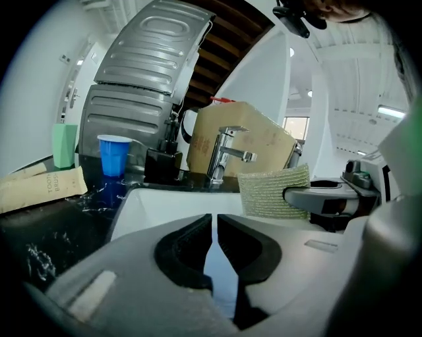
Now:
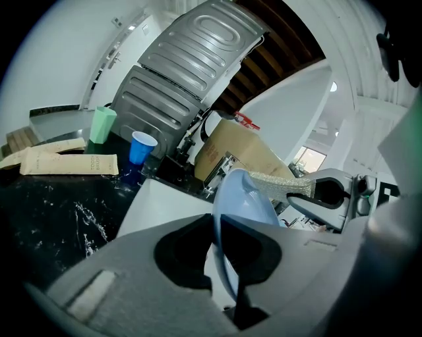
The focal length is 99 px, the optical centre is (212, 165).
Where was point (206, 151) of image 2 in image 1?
[195, 147]
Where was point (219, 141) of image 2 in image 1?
[205, 130]
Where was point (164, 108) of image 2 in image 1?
[135, 116]
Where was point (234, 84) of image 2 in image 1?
[197, 80]
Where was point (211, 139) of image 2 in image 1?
[195, 133]
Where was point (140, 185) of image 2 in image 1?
[121, 198]
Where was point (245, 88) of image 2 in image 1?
[209, 79]
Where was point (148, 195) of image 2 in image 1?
[142, 212]
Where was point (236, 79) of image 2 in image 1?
[197, 74]
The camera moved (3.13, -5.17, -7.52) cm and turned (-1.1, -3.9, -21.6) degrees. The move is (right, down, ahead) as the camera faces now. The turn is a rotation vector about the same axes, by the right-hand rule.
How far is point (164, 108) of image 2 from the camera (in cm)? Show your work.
Same point in image 1: (135, 116)
Lens distortion: too large to triangulate
Depth: about 47.3 cm
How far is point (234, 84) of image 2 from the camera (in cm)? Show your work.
Same point in image 1: (197, 80)
Lens distortion: too large to triangulate
Depth: about 149.7 cm
